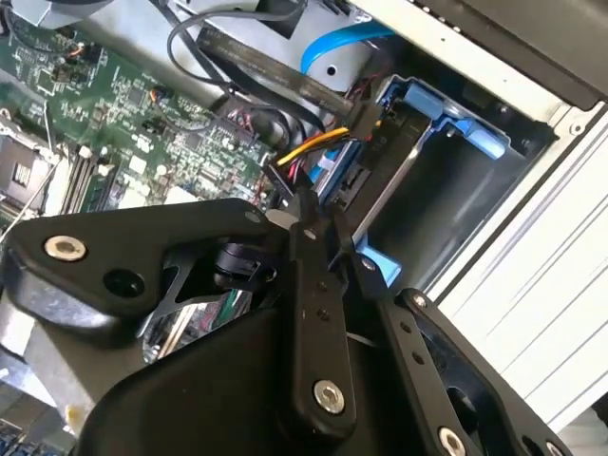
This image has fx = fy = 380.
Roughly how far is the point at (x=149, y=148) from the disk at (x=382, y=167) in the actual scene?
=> Close to 0.231 meters.
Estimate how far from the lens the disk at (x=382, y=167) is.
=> Its depth is about 0.175 meters.
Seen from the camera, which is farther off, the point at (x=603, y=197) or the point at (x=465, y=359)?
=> That would be the point at (x=603, y=197).
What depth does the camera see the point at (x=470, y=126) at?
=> 0.161 meters from the camera.
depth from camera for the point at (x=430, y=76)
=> Roughly 0.158 meters.
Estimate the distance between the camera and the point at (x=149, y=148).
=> Roughly 0.325 meters from the viewpoint.
